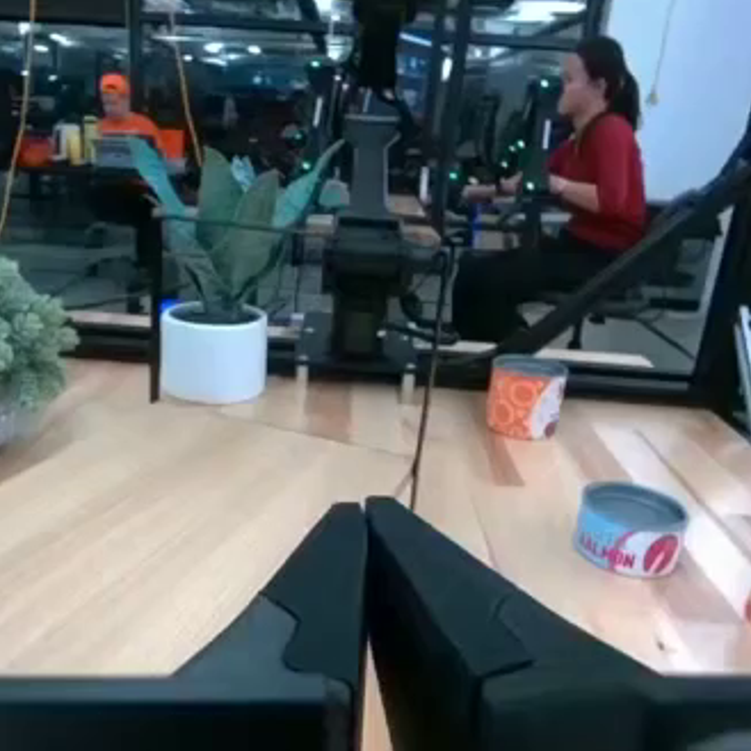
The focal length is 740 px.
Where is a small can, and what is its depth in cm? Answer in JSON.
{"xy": [526, 386], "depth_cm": 62.8}
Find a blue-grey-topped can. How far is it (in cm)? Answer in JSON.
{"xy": [633, 519], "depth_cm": 44.8}
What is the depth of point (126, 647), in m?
0.29
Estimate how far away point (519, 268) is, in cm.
235.5
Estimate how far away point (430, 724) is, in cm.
7.2
